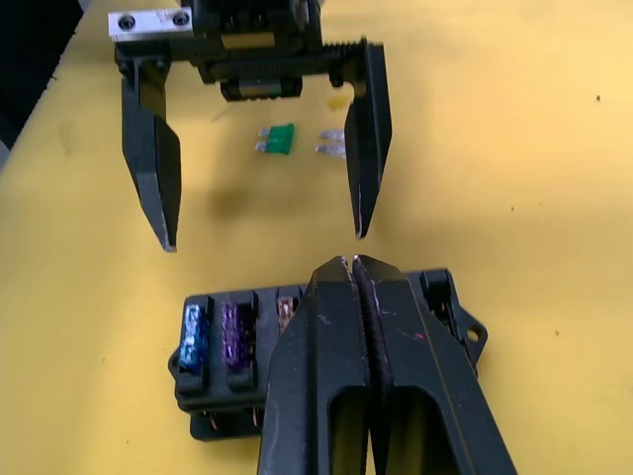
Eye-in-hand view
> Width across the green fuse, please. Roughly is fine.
Approximately 17 mm.
